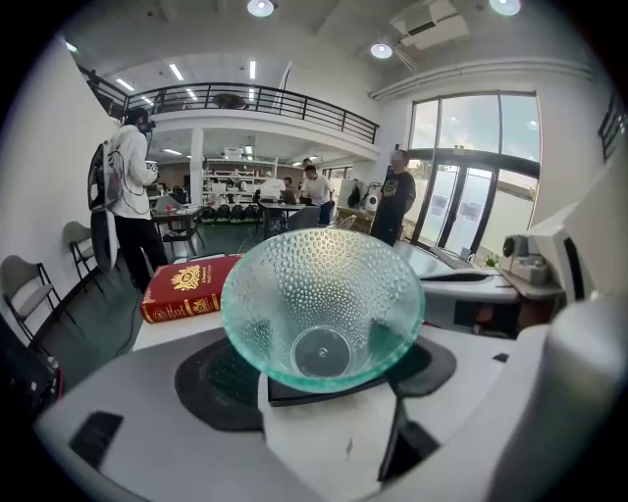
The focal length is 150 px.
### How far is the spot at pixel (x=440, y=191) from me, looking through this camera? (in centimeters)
302 cm

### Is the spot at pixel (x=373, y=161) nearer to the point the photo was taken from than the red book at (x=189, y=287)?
no

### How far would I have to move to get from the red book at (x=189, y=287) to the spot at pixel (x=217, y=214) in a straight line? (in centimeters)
348 cm

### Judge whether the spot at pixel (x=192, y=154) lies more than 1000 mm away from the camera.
yes

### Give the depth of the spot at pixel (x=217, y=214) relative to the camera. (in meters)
2.98 m

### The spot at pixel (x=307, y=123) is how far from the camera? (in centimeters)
303 cm

